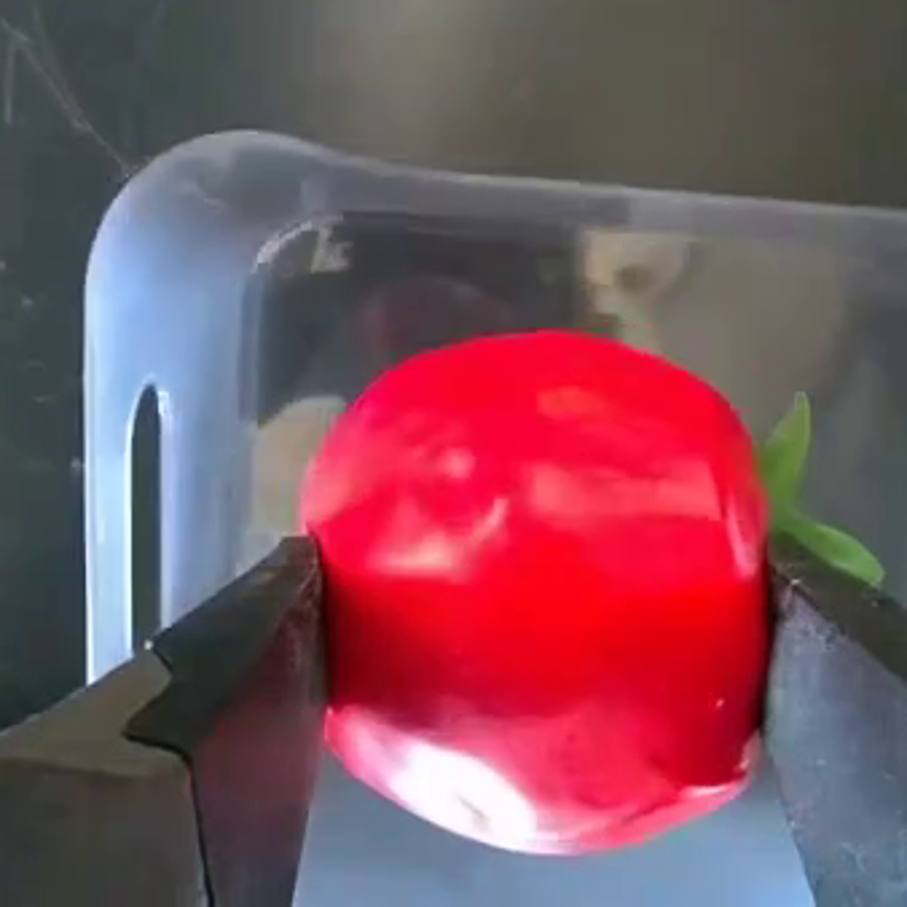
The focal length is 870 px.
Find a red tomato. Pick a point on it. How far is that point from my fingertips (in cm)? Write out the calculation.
Where the fingertips would meet: at (537, 583), depth ≈ 11.0 cm
Red tomato: at (538, 513), depth ≈ 9.0 cm
Forward = object depth - fingertip depth = 9.0 - 11.0 = -2.0 cm
Right of the fingertips ≈ -0.2 cm
Down from the fingertips ≈ -1.1 cm
Straight-line distance = √(forward² + right² + down²) = √((-2.0)² + (-0.2)² + (-1.1)²) = 2.3 cm
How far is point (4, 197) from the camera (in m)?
0.196
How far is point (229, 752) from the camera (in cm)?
6.8
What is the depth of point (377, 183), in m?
0.202
